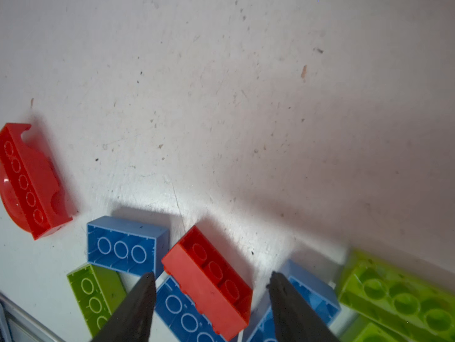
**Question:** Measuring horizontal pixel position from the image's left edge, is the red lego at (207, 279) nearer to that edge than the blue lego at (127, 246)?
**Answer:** no

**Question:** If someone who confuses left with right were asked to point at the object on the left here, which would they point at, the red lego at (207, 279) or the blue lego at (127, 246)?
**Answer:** the red lego

